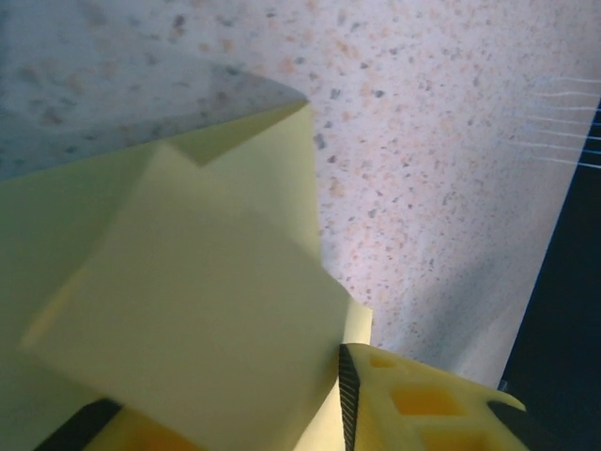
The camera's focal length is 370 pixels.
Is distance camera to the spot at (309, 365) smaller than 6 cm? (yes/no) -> no
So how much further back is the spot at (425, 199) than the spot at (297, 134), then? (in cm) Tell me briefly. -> 6.7 cm behind.
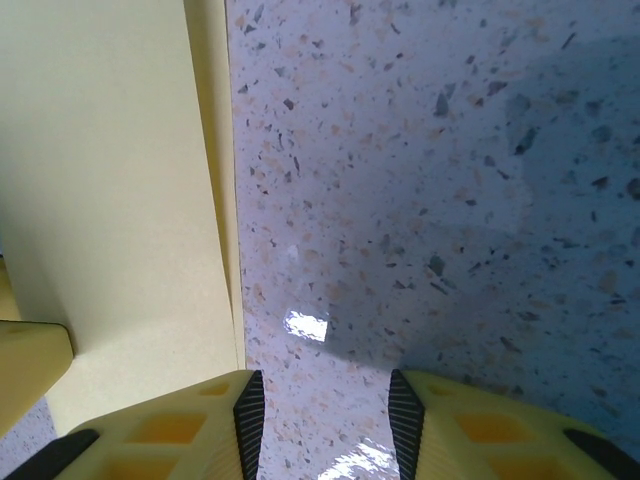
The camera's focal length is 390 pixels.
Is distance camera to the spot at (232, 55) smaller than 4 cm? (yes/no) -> no
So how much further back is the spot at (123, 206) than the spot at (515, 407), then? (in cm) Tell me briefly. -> 5.7 cm behind.
